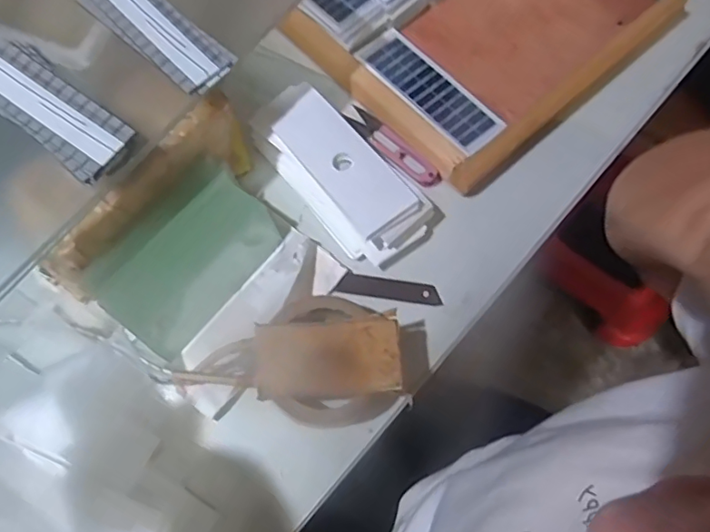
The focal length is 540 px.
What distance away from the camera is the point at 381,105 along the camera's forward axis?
0.49m

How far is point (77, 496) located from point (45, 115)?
0.25 m

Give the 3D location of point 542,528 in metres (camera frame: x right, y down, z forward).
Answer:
(0.106, 0.150, 0.306)

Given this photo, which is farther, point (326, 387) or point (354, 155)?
point (354, 155)

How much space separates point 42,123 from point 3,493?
234 millimetres

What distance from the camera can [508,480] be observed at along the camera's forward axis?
352 millimetres

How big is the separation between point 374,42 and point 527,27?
0.520ft

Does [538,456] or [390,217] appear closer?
[538,456]

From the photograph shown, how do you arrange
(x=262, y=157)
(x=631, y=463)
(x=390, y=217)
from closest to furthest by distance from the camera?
(x=631, y=463) < (x=390, y=217) < (x=262, y=157)

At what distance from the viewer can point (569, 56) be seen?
54.4cm

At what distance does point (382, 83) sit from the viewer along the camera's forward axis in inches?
19.68

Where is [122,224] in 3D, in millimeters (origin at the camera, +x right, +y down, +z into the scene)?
(-170, -30, 381)

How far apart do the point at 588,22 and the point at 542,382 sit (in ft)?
2.56

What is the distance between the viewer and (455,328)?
430 millimetres

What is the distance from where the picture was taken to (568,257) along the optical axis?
42.10 inches

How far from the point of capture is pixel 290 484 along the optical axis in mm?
380

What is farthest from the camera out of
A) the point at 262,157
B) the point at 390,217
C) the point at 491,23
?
the point at 491,23

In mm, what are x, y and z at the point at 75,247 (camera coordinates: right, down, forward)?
(-196, -13, 362)

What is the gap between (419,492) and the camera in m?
0.51

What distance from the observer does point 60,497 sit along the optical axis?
324 mm

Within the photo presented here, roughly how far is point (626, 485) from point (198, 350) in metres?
0.29

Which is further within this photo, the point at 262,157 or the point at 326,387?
the point at 262,157

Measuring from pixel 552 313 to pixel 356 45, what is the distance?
2.956ft
